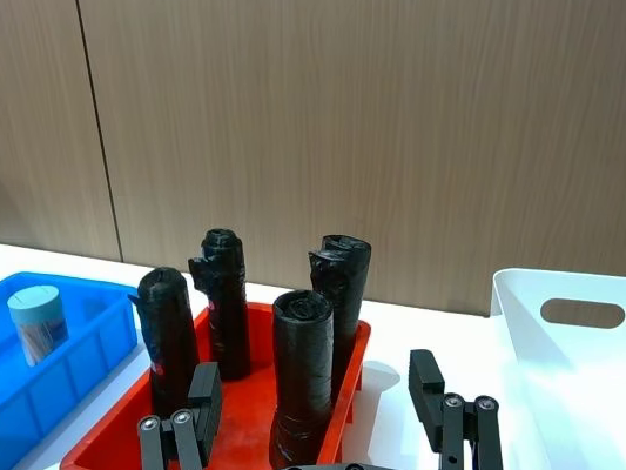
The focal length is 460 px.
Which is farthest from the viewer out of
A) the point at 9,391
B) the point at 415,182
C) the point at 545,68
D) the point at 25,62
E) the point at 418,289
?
the point at 25,62

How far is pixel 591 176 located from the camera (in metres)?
0.513

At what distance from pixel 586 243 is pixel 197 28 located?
1.776 ft

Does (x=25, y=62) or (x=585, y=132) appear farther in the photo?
(x=25, y=62)

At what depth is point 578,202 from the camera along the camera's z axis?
1.729 ft

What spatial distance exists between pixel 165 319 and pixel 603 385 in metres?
0.443

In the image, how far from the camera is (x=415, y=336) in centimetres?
57.4

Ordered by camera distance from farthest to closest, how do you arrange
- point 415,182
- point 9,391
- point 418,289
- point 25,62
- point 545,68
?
point 25,62, point 418,289, point 415,182, point 545,68, point 9,391

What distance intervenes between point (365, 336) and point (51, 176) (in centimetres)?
58.8

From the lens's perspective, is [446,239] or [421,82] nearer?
[421,82]

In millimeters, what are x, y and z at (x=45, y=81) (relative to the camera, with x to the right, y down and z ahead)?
(-399, -229, 672)

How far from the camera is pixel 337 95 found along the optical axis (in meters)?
0.560

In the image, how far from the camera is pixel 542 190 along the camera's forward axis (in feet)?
1.750

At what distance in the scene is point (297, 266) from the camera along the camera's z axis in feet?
2.192

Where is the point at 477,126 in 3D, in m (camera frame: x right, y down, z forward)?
(0.188, -0.124, 0.527)

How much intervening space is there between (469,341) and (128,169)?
21.01 inches

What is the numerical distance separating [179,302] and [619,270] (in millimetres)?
498

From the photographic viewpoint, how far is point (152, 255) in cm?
73.7

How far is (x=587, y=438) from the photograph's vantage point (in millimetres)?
427

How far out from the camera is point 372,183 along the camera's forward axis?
0.589m

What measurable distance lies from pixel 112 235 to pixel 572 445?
2.210 ft

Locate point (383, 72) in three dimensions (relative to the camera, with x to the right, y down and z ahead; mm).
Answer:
(82, -189, 535)

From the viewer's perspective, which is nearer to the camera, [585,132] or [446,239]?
[585,132]
